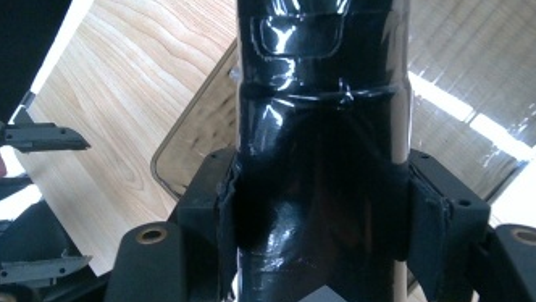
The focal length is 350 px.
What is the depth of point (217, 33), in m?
0.298
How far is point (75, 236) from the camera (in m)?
0.348
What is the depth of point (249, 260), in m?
0.083
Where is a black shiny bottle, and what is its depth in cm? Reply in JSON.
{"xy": [322, 168], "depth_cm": 7.4}
